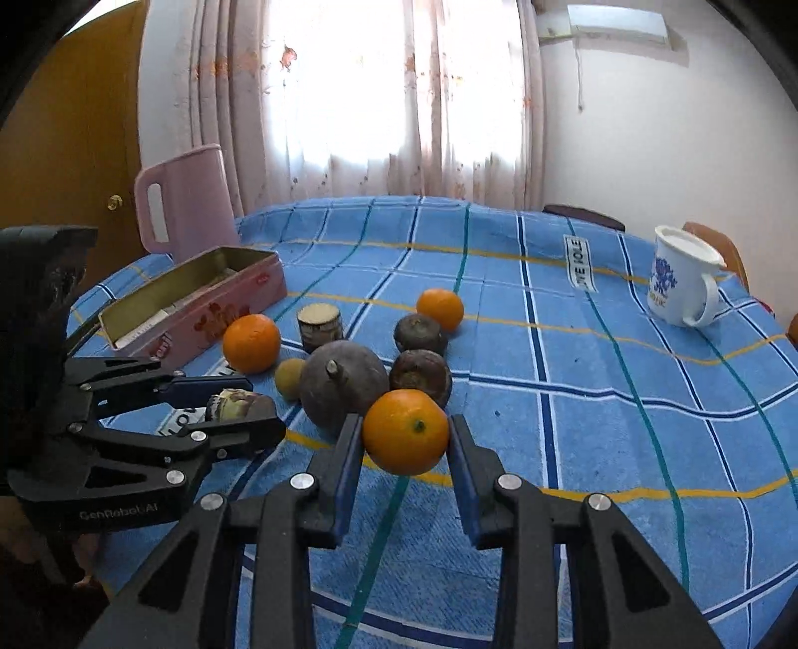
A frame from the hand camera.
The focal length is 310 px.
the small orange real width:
3.1 centimeters
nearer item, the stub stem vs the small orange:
the small orange
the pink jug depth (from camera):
37.8 centimeters
